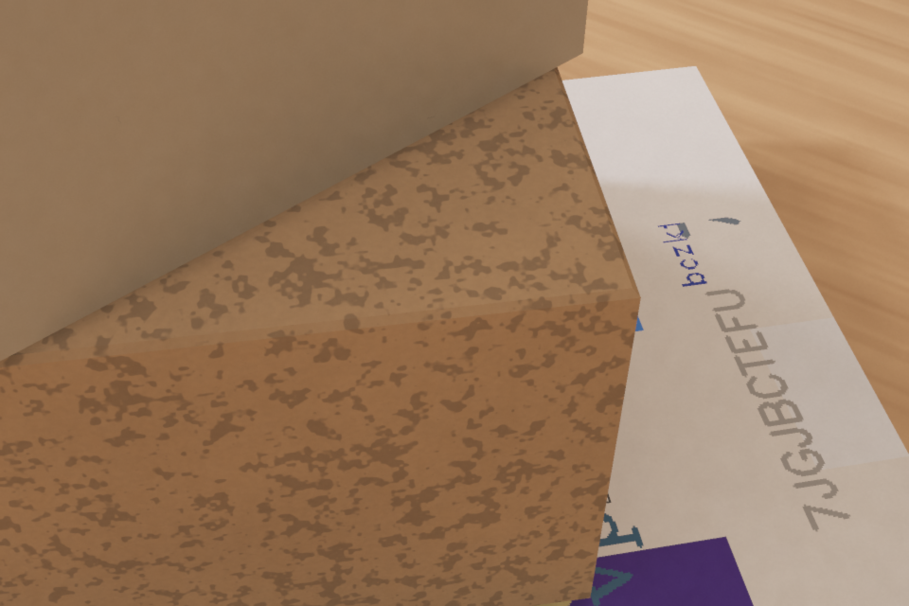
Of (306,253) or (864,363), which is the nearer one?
(306,253)

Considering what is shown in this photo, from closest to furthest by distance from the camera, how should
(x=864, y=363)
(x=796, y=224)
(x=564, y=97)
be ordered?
(x=564, y=97) < (x=864, y=363) < (x=796, y=224)

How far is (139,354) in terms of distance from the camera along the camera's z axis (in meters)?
0.13

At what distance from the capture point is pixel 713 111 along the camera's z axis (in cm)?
25.8

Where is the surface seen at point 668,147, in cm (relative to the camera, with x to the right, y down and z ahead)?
(4.4, -3.2, 25.0)

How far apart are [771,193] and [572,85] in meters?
0.05

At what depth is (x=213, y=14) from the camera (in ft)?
0.38

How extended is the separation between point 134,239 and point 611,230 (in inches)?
2.05

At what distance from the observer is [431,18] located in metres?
0.14

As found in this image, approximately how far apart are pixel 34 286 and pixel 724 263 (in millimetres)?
140

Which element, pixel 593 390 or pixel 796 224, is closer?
pixel 593 390

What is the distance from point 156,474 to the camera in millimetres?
141

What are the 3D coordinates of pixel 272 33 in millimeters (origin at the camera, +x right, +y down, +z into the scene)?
(-18, -27, 123)

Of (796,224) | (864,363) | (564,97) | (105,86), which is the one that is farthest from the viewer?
(796,224)

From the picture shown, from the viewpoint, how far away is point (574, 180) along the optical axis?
145 millimetres

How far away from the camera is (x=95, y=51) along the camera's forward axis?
4.34 inches

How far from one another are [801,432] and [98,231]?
123 mm

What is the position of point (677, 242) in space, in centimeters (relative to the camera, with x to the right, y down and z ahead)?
(4.2, -1.1, 23.1)

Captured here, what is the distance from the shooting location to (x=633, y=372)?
0.21m

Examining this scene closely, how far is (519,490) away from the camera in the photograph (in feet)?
0.51

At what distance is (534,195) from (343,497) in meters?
0.04

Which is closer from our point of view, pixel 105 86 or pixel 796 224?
pixel 105 86

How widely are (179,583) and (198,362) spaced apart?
4.3 centimetres
